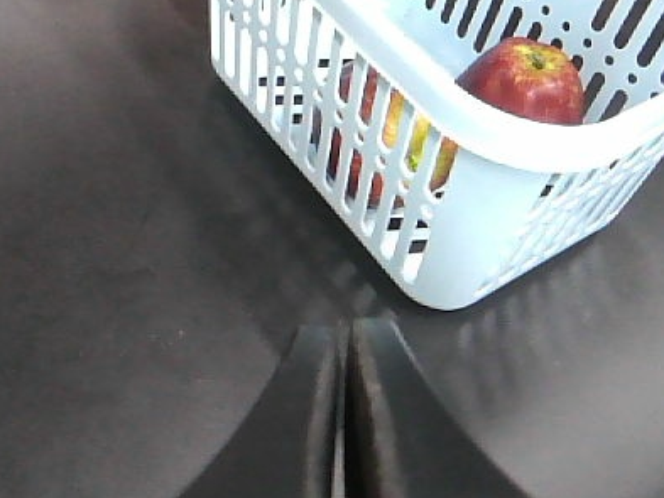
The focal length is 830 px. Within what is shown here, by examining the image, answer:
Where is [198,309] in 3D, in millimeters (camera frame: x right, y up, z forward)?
(-67, -30, 425)

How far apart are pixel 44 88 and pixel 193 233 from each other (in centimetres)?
14.2

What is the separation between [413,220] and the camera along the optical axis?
40.3 cm

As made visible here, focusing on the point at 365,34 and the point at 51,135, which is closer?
the point at 365,34

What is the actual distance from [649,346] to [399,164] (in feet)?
0.584

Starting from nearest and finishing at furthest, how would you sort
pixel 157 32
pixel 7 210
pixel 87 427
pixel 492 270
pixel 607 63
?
pixel 87 427
pixel 492 270
pixel 7 210
pixel 607 63
pixel 157 32

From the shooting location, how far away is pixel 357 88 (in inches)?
15.20

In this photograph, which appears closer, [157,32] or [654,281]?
[654,281]

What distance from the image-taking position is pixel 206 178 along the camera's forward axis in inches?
18.86

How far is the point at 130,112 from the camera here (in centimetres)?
50.2

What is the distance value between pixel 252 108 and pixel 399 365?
1.319 feet

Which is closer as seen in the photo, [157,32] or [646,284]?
[646,284]

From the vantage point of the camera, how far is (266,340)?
1.378 feet

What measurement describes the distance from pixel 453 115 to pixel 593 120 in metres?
0.205

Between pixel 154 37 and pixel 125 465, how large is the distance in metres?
0.291

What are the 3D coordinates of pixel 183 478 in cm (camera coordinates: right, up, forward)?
(-6.4, -9.8, 37.4)

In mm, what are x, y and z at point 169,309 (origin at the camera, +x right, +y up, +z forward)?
(-81, -30, 423)

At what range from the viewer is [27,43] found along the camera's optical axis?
52.4 centimetres

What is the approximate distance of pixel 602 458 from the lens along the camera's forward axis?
41.0 centimetres

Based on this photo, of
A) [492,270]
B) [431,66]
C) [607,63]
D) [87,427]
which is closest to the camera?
[431,66]

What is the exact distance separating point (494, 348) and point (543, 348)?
0.027 m

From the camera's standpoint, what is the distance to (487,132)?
12.18 inches

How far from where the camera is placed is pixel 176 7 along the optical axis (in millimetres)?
568
